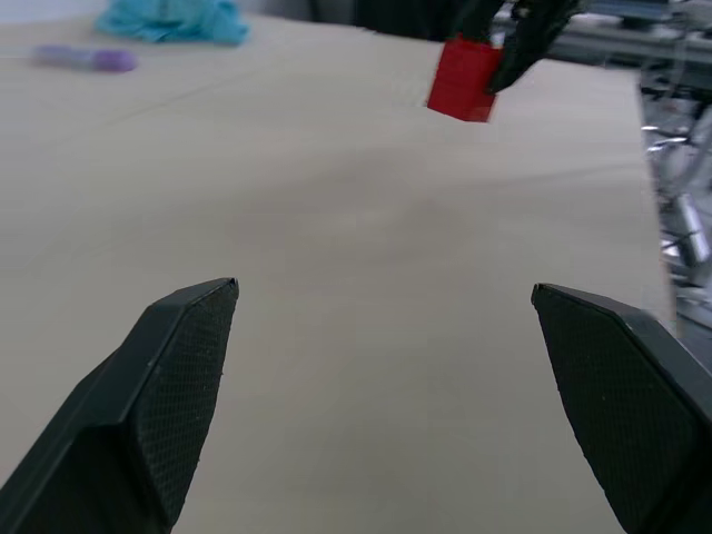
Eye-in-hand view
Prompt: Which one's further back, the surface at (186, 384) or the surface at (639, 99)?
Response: the surface at (639, 99)

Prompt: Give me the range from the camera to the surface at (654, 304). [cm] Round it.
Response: 21 centimetres

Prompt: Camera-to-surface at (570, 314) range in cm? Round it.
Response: 9 centimetres

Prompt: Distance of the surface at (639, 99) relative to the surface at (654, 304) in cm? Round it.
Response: 40 centimetres

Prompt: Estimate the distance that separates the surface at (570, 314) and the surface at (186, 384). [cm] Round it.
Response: 7 centimetres

